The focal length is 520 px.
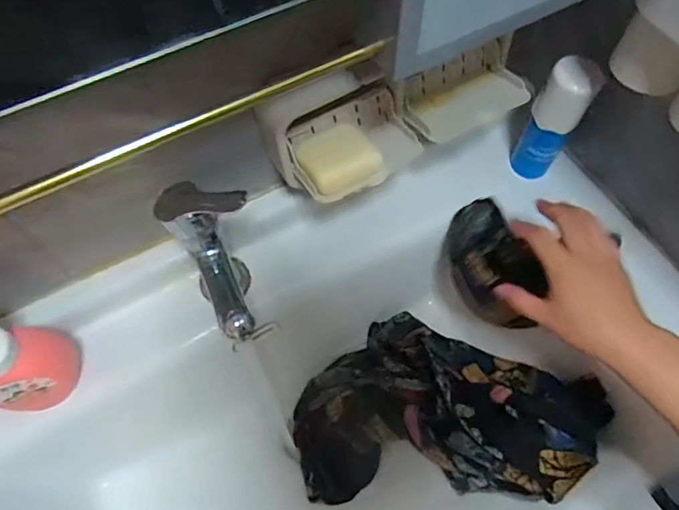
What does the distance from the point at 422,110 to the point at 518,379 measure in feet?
1.034

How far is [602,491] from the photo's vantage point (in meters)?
0.509

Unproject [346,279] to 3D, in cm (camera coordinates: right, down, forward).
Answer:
(0.9, 3.2, 67.9)

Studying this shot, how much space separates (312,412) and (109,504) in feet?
0.801

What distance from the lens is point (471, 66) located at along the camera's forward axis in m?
0.542

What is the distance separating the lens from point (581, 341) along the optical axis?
16.48 inches

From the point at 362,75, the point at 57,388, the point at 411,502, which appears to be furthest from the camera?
the point at 411,502

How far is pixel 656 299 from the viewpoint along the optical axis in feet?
1.959

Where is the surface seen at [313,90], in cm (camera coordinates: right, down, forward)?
(-2.3, -14.5, 45.7)

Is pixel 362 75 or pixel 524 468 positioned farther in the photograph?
pixel 524 468

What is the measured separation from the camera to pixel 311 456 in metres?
0.627

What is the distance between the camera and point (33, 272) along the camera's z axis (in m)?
0.519

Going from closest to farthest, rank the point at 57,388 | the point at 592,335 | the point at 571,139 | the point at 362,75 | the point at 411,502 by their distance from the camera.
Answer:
the point at 592,335 < the point at 362,75 < the point at 57,388 < the point at 411,502 < the point at 571,139

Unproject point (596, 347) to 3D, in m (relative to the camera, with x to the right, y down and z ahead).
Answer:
(0.204, 0.073, 0.411)

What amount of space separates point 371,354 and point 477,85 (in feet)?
1.147

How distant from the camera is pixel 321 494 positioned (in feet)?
2.005

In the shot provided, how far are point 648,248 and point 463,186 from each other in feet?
0.737

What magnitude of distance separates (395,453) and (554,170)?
1.325ft

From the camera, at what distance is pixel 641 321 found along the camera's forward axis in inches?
16.25

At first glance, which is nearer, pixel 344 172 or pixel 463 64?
pixel 344 172

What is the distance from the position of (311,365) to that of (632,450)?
365 mm

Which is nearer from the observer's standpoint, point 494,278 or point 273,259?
point 494,278

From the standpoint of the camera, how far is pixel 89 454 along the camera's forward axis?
0.570 metres
